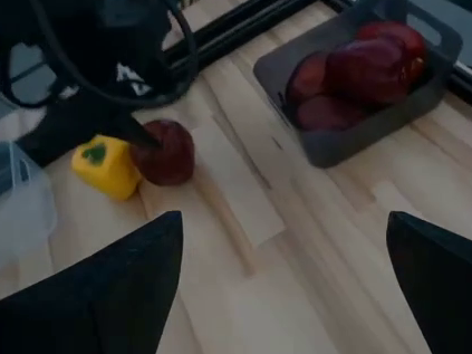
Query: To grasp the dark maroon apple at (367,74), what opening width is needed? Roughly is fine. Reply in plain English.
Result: The dark maroon apple at (367,74): about 0.08 m.
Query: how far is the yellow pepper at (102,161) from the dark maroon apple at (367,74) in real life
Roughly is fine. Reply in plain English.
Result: I get 0.31 m.
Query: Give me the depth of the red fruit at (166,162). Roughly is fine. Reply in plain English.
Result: Roughly 0.41 m.
